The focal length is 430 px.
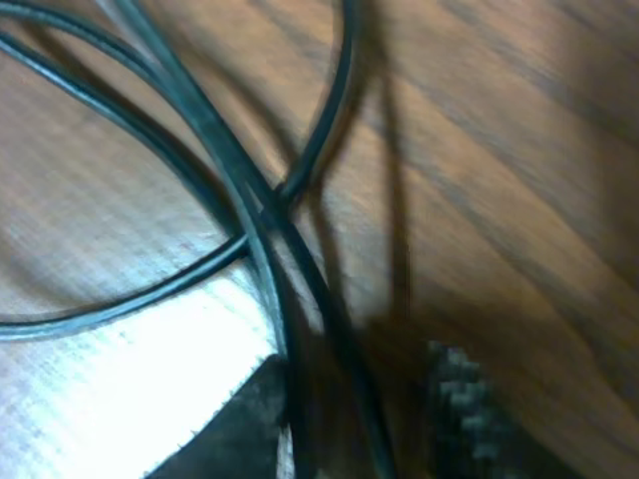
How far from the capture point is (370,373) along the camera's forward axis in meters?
0.10

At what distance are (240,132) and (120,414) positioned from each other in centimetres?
7.4

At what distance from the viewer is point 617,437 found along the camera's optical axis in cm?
8.8

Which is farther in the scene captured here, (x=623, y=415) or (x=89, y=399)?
(x=89, y=399)

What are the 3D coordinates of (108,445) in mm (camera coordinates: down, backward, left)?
(50, -108, 51)

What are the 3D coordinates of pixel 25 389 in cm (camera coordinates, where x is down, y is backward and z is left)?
(3.8, -11.3, 7.3)

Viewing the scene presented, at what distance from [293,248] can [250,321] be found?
2.0 centimetres

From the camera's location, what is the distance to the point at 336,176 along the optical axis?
100 mm

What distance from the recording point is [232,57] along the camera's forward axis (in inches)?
4.13

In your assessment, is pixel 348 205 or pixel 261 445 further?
pixel 348 205

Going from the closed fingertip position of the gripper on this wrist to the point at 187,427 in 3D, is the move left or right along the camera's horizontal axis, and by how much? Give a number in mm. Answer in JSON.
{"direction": "left", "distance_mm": 38}

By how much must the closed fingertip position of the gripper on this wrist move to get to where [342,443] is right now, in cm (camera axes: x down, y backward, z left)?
(1.2, -0.3, 0.1)

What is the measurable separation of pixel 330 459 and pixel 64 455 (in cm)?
6.7

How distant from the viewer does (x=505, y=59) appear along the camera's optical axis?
0.09 m

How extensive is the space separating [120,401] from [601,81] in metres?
0.13

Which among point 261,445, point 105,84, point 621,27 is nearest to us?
point 261,445

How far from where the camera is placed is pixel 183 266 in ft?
0.35

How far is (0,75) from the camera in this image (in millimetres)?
116

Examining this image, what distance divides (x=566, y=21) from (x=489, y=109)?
0.085 ft

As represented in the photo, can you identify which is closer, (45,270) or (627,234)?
(627,234)

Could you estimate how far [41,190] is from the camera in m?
0.11

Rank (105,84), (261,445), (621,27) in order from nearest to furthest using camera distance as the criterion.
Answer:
(261,445) < (621,27) < (105,84)

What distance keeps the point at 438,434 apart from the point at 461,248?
0.128ft

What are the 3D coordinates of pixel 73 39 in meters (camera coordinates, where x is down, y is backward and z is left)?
(-0.051, -0.112, 0.062)

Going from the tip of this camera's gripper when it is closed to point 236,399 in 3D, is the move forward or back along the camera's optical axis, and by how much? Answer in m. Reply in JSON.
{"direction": "back", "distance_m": 0.021}

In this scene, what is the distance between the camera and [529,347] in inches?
3.61

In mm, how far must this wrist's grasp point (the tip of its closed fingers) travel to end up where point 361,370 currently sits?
6
